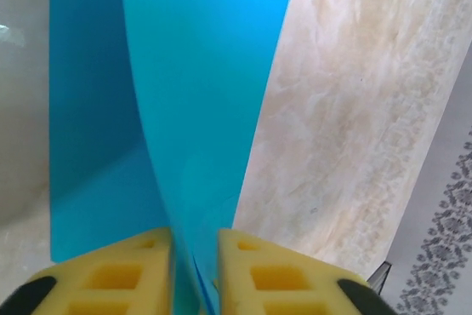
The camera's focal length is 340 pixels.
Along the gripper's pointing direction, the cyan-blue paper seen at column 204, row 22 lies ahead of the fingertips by 0.048 m.
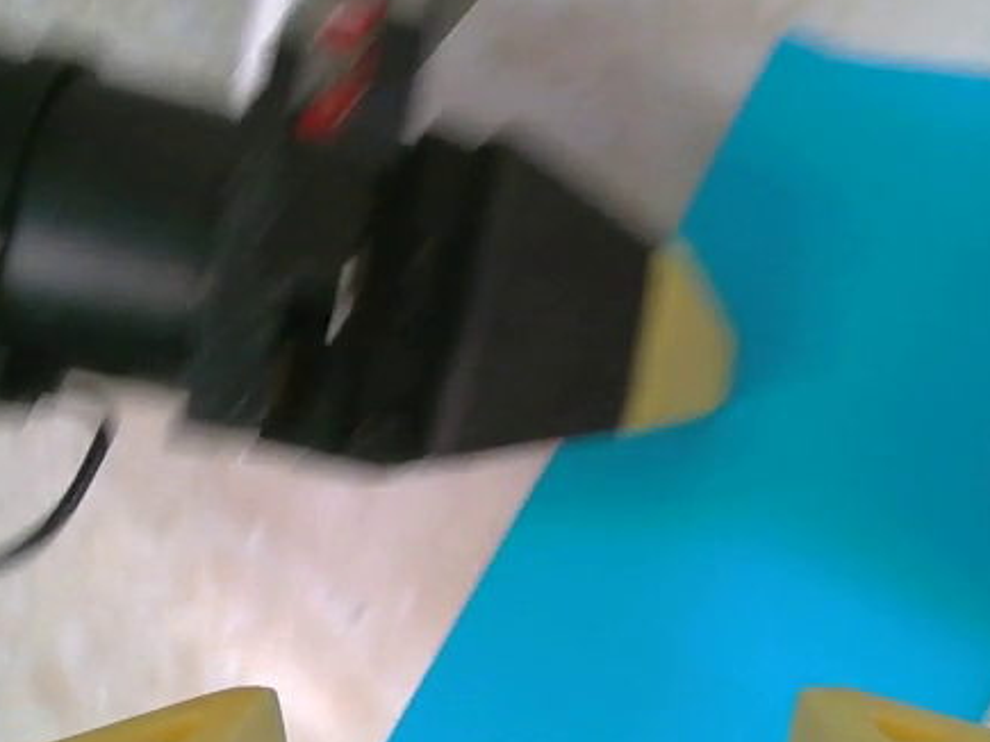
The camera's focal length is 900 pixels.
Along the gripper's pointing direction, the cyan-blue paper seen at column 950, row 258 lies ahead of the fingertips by 0.106 m.
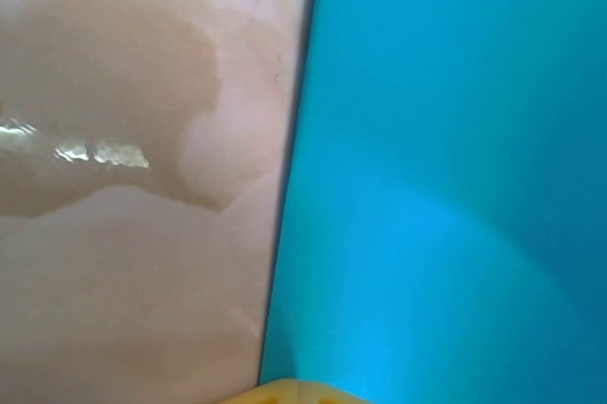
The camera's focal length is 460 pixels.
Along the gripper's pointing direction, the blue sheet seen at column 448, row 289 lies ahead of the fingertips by 0.024 m.
